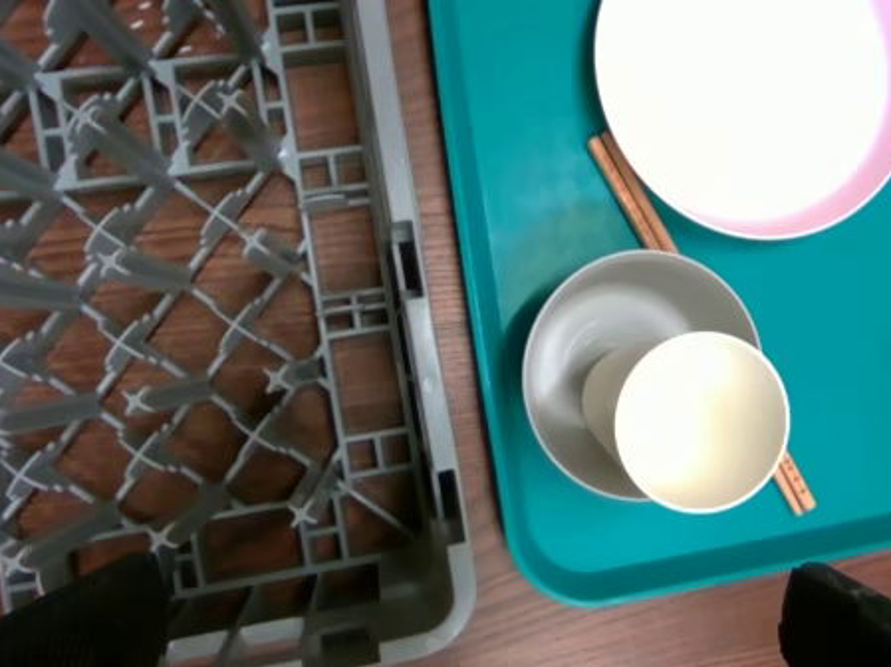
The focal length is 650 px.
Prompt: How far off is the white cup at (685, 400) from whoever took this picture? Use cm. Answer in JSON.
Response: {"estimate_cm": 26.8}

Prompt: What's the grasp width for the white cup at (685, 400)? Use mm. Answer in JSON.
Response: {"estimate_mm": 80}

